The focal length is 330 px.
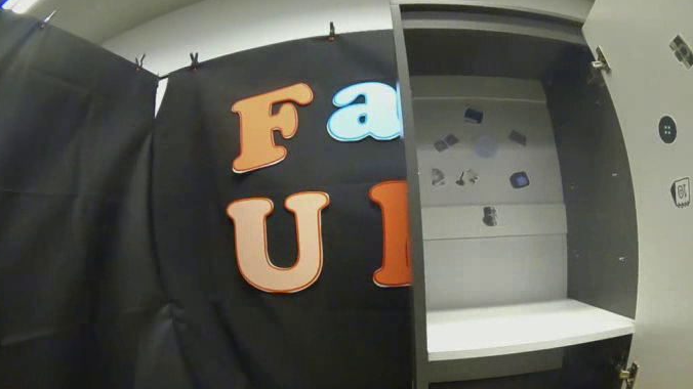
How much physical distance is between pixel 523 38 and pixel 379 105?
567mm

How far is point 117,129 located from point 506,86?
47.05 inches

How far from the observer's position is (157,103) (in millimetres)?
1115

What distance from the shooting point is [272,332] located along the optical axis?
2.920 ft

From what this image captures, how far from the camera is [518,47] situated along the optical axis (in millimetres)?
543

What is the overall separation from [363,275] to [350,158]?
39.5cm

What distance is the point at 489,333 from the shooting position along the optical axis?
430 millimetres

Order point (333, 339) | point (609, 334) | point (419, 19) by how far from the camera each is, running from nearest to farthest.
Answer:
point (609, 334)
point (419, 19)
point (333, 339)

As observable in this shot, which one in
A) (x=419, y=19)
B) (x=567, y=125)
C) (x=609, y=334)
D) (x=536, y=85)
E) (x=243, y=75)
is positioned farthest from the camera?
(x=243, y=75)

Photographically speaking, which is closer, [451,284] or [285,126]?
[451,284]

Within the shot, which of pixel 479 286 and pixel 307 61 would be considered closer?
pixel 479 286

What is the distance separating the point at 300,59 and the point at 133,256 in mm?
935

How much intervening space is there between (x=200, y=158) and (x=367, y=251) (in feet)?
2.19

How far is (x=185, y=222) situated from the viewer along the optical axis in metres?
0.98

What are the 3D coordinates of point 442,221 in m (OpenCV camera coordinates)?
(0.211, 0.064, 0.698)

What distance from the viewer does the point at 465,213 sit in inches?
27.34

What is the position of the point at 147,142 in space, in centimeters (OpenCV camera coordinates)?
(-72.7, -24.9, 103.8)

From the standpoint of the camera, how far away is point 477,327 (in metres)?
0.47

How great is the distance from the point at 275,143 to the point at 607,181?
0.90 m

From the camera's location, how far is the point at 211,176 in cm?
102.7

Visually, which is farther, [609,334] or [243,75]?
[243,75]

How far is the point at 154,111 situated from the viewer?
3.592ft

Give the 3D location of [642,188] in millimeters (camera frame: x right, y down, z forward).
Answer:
(446, -39, 353)
